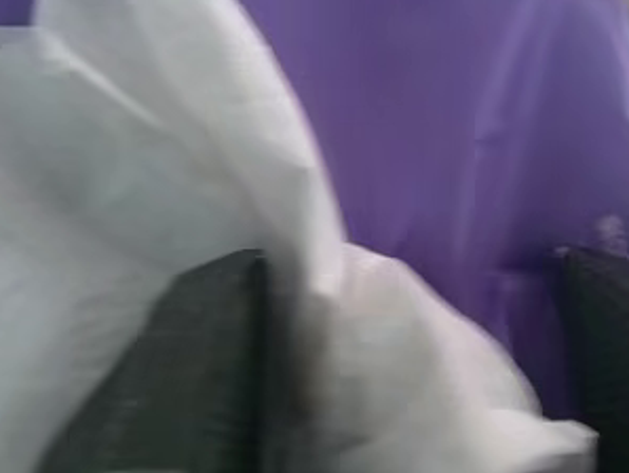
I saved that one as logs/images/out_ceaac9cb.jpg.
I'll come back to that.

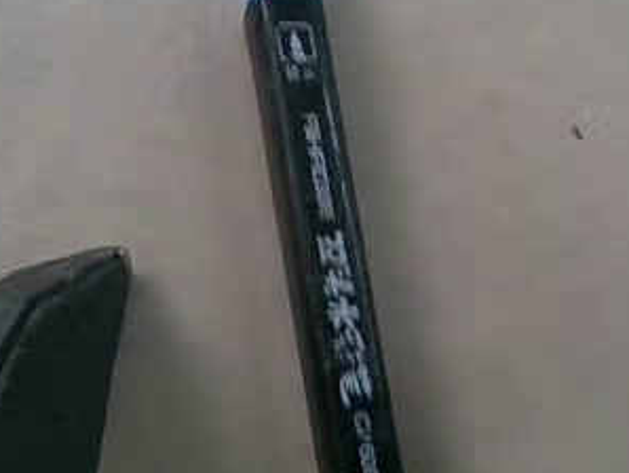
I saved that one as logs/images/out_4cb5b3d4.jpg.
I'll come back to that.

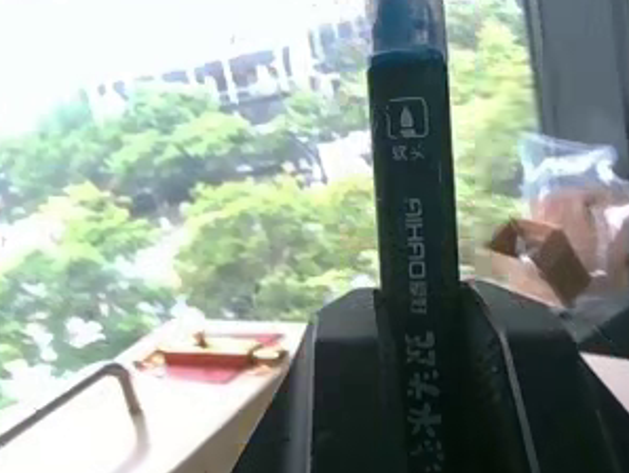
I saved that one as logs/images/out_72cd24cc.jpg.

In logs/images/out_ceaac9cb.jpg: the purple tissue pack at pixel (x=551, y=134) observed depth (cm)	10.3
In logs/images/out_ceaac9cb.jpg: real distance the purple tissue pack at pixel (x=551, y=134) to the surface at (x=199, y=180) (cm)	4.4
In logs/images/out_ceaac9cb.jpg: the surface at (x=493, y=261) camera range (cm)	10.1
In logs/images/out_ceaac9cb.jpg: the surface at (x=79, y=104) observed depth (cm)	10.6
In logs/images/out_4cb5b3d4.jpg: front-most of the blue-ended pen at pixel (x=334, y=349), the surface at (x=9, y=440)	surface at (x=9, y=440)
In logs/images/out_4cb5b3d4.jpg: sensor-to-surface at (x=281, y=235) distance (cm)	10.6
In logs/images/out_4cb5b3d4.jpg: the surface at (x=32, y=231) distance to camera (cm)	10.4
